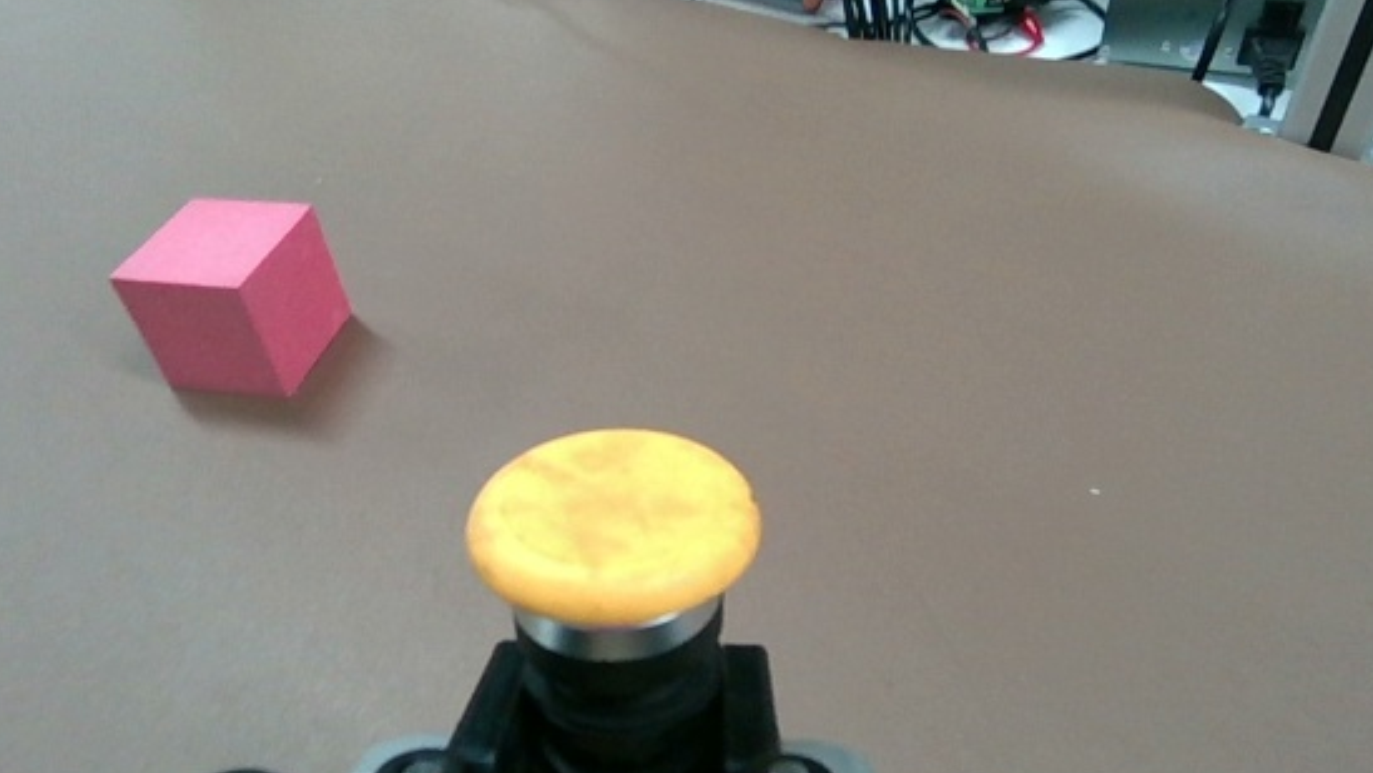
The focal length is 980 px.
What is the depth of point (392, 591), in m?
0.33
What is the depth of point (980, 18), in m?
0.64
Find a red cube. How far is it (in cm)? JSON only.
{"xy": [234, 297], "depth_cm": 37.0}
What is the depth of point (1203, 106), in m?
0.52
